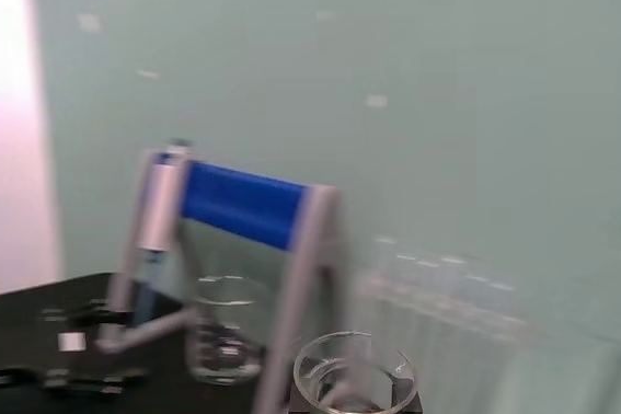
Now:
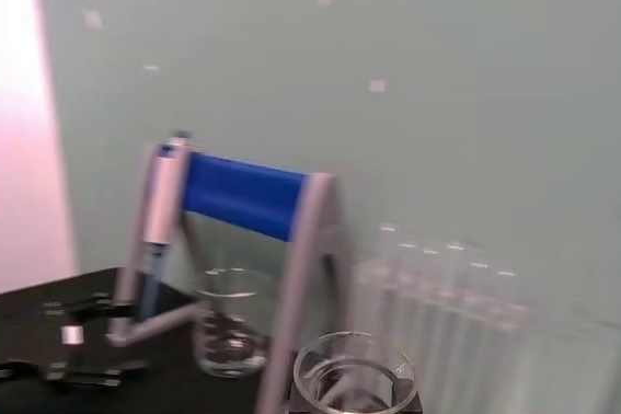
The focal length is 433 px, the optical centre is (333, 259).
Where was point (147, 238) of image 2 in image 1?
[144, 244]
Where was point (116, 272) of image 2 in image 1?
[109, 277]
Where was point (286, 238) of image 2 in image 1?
[285, 247]
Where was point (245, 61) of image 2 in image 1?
[246, 72]
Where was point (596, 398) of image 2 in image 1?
[584, 407]
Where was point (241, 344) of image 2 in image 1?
[235, 352]
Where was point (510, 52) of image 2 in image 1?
[508, 75]
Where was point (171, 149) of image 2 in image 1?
[170, 157]
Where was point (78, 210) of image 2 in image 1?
[66, 214]
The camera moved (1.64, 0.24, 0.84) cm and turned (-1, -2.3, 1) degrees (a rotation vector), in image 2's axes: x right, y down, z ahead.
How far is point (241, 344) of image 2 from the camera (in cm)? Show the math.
Same point in image 1: (235, 352)
Lens distortion: small
Without the rotation = (235, 352) rotated by (1, 2.3, -1) degrees = (255, 345)
Disparity in x = 255 - 241 = 14 px
Pixels from centre = 255 - 333 = -78 px
Depth = (focal length · move right - pixels from centre · move ahead) / disparity = (433 · 1.64 - (-78) · 0.84) / 14 = (710.12 - (-65.52)) / 14 = 775.64 / 14 = 55.4 cm
